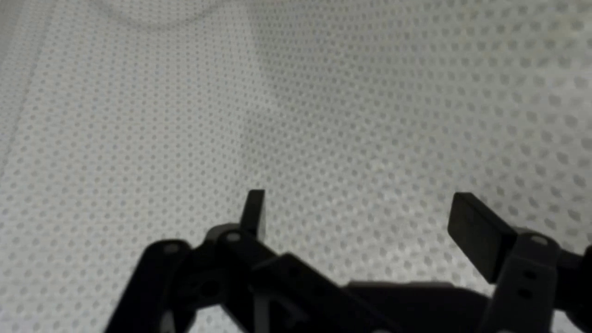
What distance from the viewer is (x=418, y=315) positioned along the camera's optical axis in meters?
0.08

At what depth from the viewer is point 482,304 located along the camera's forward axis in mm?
88

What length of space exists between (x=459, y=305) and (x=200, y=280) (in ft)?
0.25

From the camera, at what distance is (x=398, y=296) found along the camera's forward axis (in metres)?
0.09

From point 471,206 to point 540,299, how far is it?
0.06 m

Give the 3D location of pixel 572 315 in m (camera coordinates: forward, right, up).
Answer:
(0.113, 0.092, -0.050)

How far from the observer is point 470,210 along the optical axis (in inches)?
5.60

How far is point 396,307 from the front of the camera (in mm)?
86

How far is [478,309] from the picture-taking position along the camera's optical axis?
86 millimetres

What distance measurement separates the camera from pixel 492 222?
0.421ft

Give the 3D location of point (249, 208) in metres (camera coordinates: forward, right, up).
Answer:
(0.135, -0.019, -0.017)

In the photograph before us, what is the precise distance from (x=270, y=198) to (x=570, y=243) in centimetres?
20.0

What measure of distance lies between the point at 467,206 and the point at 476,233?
0.041 ft

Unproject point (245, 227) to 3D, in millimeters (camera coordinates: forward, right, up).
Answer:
(122, -18, -22)

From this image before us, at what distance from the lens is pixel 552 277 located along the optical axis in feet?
0.29

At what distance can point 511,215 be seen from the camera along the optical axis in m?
0.21
